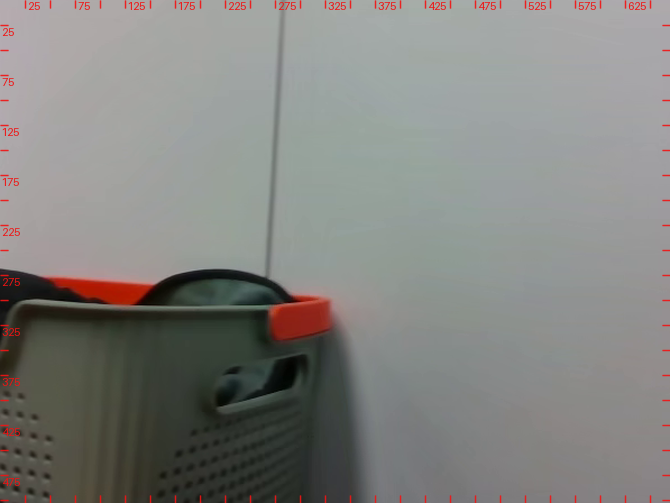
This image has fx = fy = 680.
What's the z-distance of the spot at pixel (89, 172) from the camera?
72 cm
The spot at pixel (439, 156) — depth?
55 cm
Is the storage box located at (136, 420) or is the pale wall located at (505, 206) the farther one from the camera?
The pale wall
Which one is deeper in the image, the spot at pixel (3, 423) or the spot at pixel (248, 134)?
The spot at pixel (248, 134)
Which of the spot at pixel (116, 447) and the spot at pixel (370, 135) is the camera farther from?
The spot at pixel (370, 135)
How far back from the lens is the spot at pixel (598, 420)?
49 cm
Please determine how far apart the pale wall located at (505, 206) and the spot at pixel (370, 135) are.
13 cm
